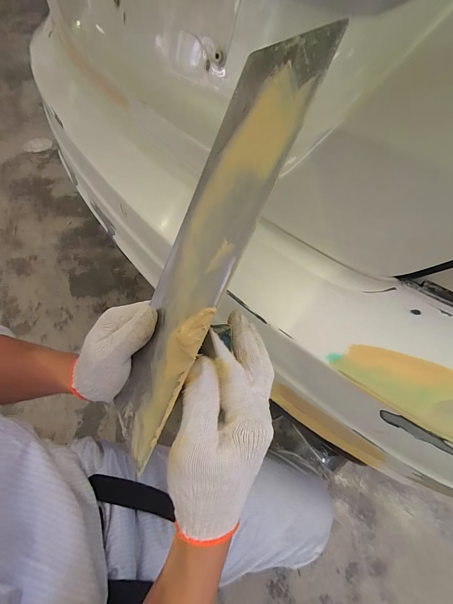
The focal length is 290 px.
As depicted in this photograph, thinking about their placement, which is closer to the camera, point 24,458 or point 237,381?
point 237,381

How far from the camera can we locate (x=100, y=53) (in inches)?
19.88

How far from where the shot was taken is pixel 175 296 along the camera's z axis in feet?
0.811

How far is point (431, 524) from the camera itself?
711 mm

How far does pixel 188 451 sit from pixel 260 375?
0.280 ft

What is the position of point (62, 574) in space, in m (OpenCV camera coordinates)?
(-0.160, 0.268, 0.291)

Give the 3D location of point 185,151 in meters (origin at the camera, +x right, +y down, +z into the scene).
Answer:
(-0.058, -0.215, 0.408)

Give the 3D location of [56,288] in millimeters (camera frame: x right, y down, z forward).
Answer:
(-615, -51, 1060)

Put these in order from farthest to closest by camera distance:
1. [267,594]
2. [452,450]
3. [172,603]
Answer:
1. [267,594]
2. [452,450]
3. [172,603]

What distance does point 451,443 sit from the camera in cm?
27.4

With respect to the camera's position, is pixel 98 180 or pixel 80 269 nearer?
pixel 98 180

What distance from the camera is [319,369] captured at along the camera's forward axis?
0.321 meters

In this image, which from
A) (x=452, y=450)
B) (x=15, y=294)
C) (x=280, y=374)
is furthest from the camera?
(x=15, y=294)

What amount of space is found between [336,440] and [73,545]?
0.343 meters

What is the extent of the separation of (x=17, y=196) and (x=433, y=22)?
1612 mm

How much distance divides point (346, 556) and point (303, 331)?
704 mm

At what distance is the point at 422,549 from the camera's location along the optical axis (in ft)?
2.252

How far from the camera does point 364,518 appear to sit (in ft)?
2.368

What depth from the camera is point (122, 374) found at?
0.275 m

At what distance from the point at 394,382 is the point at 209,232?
0.780 feet

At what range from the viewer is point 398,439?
1.037 feet

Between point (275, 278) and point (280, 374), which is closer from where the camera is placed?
point (275, 278)

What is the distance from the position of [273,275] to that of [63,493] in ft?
1.055
